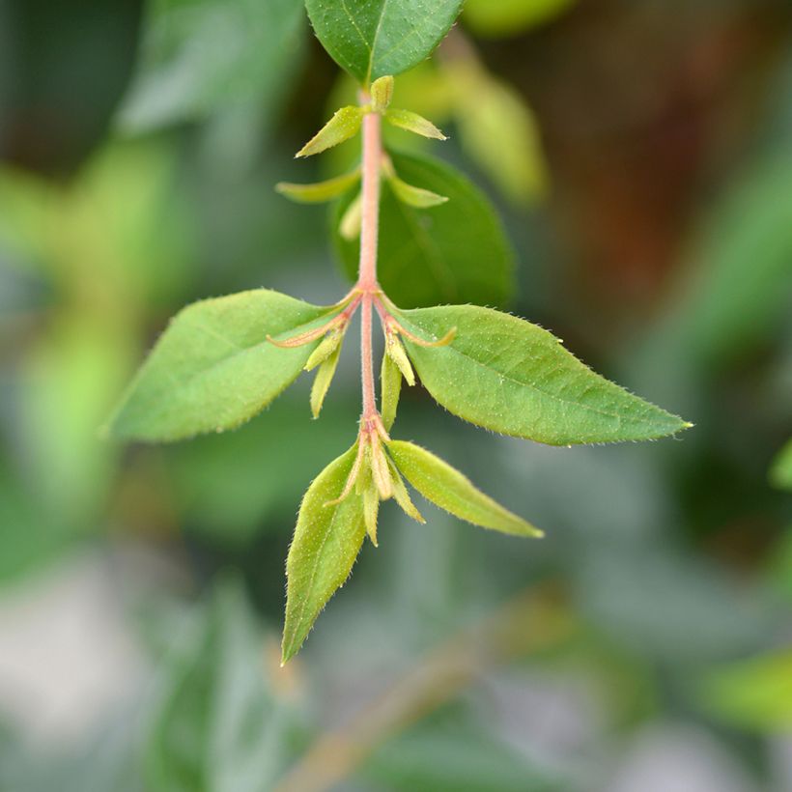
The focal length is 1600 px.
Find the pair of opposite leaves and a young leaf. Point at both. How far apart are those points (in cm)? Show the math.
Pair of opposite leaves: at (454, 374), depth ≈ 14.9 cm
Young leaf: at (525, 381), depth ≈ 14.6 cm
Gap across the image ≈ 0.6 cm
Depth gap = 14.9 - 14.6 = 0.3 cm
Distance = sqrt(gap across the image^2 + depth gap^2) = sqrt(0.6^2 + 0.3^2) = 0.7 cm
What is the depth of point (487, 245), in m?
0.18
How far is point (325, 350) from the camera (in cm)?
15.0
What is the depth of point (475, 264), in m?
0.18
